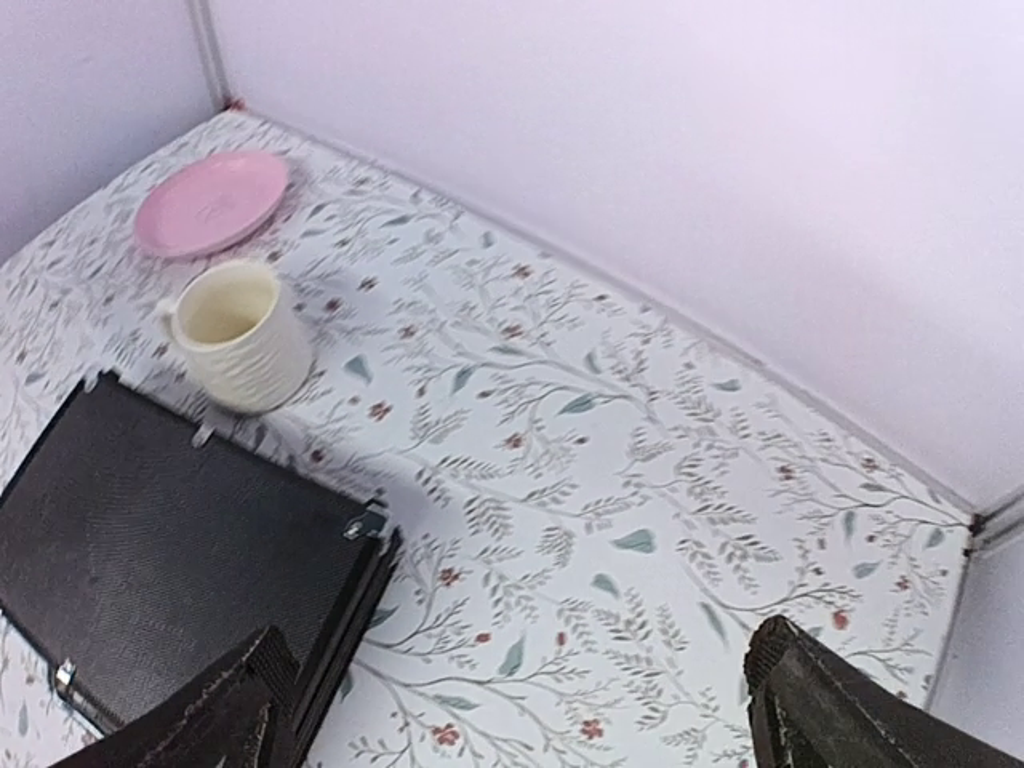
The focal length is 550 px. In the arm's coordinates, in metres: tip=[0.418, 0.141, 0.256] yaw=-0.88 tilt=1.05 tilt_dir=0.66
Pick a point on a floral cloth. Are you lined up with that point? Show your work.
Floral cloth: pixel (613, 496)
Where the gripper would land if it went straight down: (500, 699)
Error right in the image ≈ 0.083 m
Error up in the image ≈ 0.140 m
Image right, in the arm's axes = (cos(yaw), sin(yaw)) = (cos(-0.88), sin(-0.88)) = (0.637, -0.771)
Image up, in the arm's axes = (-sin(yaw), cos(yaw)) = (0.771, 0.637)
Move = error right × image right + error up × image up = 0.083 × (0.637, -0.771) + 0.140 × (0.771, 0.637) = (0.161, 0.025) m
New position = tip + move = (0.418, 0.141) + (0.161, 0.025) = (0.579, 0.166) m
Length of the move = √(0.161² + 0.025²) = 0.163 m
Lined up (within 0.02 m)? 0.163 ≥ 0.02, so no
